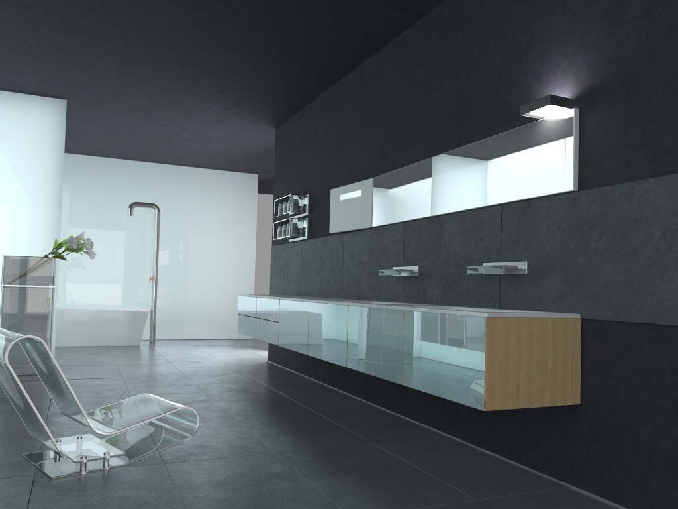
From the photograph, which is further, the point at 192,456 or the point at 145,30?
the point at 145,30

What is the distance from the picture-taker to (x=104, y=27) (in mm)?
5987

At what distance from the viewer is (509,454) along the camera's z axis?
4.22 metres

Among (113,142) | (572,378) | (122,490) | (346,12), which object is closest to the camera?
(122,490)

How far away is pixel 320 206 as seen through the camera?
7.73m

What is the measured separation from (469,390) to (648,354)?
99 cm

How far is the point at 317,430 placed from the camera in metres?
4.95

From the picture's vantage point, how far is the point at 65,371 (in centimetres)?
777

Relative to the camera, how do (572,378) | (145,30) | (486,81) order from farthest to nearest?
(145,30)
(486,81)
(572,378)

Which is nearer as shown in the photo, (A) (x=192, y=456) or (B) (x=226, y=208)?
(A) (x=192, y=456)

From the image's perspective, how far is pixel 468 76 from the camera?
4.86 metres

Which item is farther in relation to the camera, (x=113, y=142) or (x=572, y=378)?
(x=113, y=142)

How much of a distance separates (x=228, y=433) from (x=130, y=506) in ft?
5.35

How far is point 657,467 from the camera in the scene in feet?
10.4

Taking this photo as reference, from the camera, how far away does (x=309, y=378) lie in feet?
25.5

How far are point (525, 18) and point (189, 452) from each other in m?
3.95

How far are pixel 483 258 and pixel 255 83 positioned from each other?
14.2 ft

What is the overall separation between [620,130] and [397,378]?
7.12ft

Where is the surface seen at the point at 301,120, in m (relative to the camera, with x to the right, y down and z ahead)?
(-0.54, -2.13, 8.53)

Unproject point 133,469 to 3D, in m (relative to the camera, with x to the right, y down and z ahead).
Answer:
(-1.32, 1.30, 3.77)

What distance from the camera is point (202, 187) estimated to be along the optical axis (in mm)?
12956

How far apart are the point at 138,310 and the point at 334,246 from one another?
19.0 ft

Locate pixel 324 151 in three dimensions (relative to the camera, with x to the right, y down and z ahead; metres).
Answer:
(-0.19, -1.51, 7.66)
